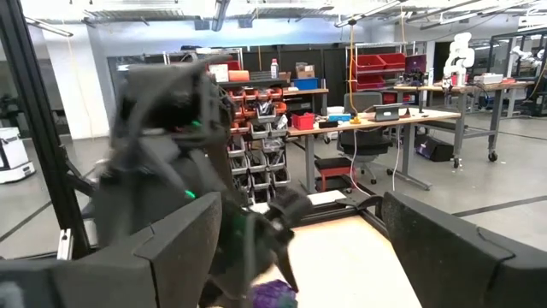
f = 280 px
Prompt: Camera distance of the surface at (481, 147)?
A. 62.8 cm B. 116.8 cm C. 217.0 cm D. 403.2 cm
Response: D. 403.2 cm

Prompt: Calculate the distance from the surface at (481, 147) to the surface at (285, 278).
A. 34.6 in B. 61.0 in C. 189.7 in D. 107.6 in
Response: C. 189.7 in

